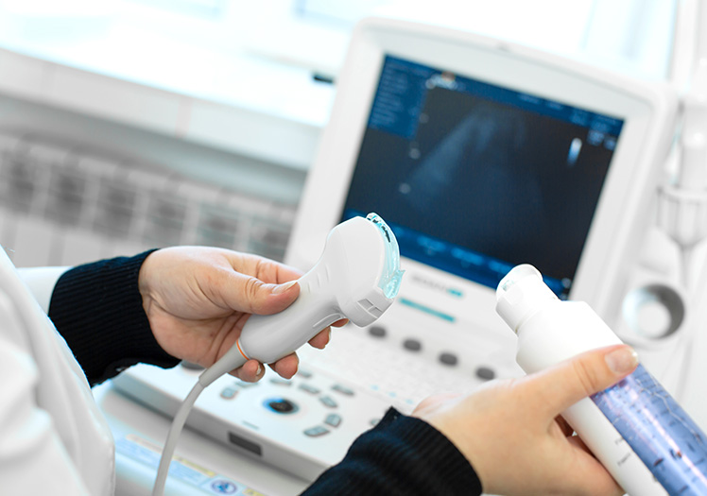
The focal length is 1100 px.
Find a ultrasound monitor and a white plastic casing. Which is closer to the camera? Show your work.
Ultrasound monitor: at (488, 166), depth ≈ 103.7 cm
White plastic casing: at (326, 293), depth ≈ 77.1 cm
Comparison: 77.1 < 103.7
Answer: white plastic casing
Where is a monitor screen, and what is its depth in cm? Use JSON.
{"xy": [480, 173], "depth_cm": 104.0}
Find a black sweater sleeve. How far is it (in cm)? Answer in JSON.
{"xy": [106, 317], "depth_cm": 88.0}
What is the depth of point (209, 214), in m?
1.314
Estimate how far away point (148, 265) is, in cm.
88.6
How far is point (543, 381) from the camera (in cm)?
66.9
